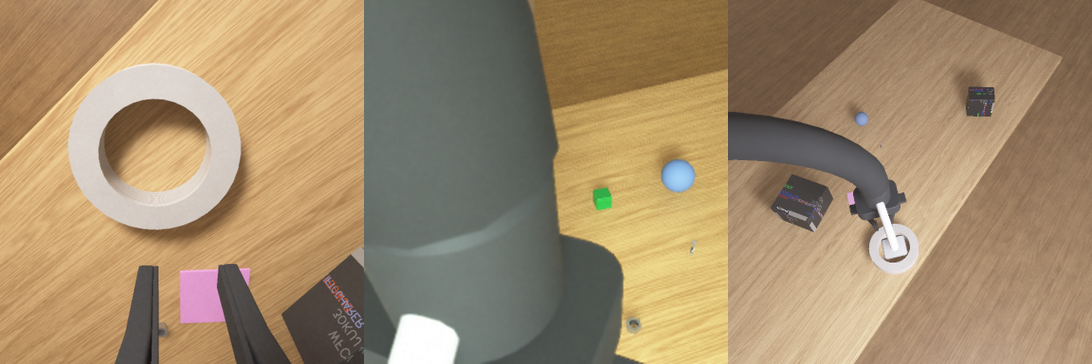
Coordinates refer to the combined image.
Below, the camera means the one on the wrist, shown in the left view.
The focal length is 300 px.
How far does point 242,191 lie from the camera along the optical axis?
243 millimetres

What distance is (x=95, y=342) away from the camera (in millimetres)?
302

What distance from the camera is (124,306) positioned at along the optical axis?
285 millimetres

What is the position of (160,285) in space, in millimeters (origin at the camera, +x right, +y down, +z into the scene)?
(-21, 96, 277)

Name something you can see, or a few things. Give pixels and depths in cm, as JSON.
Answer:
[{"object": "nut", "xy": [163, 330], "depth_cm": 29.1}, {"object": "tile", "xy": [202, 296], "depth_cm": 28.2}]

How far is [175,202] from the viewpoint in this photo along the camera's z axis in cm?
21.6

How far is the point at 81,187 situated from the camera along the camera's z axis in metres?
0.205

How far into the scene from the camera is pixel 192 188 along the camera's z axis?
0.721ft

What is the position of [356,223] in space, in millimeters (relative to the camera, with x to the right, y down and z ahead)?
(149, 36, 264)

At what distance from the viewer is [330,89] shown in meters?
0.215

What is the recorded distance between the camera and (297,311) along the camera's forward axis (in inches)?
11.33

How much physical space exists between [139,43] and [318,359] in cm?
27.6
